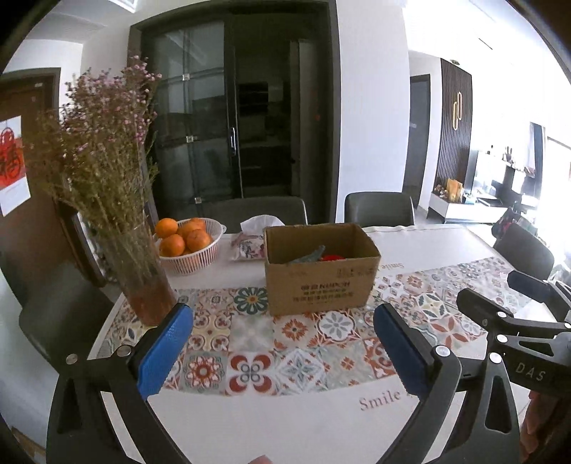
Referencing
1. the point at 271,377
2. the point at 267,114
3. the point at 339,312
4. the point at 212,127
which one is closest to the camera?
the point at 271,377

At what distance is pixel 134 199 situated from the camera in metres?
0.326

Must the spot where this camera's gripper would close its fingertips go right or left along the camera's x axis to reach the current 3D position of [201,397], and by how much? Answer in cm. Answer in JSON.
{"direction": "left", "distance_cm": 14.8}

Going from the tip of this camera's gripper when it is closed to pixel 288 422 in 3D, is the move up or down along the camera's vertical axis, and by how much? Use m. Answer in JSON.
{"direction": "down", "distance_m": 0.263}

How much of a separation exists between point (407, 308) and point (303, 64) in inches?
70.28

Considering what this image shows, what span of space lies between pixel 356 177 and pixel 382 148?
32.4 cm

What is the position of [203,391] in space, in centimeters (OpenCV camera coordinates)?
(-14.5, 27.4, 31.7)

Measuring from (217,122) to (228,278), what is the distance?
4.274 ft

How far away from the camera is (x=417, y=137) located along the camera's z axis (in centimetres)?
264.2

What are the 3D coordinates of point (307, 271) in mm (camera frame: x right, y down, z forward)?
(47, 55, 415)

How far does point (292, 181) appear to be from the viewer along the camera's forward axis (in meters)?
1.808

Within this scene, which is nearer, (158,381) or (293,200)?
(158,381)

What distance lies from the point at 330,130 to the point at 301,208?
3.287ft

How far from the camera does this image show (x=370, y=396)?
0.983 feet

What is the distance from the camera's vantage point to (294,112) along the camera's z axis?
153.0 centimetres

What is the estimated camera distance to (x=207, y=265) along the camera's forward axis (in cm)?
64.7

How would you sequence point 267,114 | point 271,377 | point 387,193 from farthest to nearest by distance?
point 267,114, point 387,193, point 271,377

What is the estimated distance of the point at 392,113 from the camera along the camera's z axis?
1311 millimetres

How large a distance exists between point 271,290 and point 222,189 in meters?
1.418

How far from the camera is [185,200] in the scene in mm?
1687

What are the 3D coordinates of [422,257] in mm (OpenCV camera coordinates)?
(486, 53, 652)

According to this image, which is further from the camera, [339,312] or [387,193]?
[387,193]

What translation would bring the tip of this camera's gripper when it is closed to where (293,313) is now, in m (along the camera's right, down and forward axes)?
(0.023, 0.127, 0.351)

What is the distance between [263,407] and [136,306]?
347 mm

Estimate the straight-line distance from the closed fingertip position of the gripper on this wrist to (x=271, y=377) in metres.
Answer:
0.309

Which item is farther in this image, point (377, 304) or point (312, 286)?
point (377, 304)

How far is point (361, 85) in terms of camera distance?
1.202 meters
